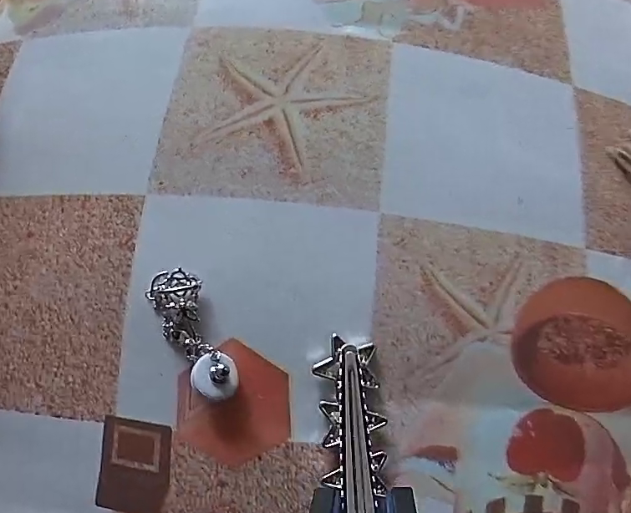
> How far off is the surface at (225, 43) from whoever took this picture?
Roughly 6.2 in from the viewpoint.
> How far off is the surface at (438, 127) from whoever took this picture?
Roughly 6.0 in from the viewpoint.
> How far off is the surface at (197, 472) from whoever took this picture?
Roughly 4.8 in from the viewpoint.
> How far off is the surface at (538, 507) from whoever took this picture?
Roughly 4.8 in from the viewpoint.
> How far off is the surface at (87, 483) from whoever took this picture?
Roughly 4.7 in from the viewpoint.
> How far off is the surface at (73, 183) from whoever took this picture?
Roughly 5.6 in from the viewpoint.
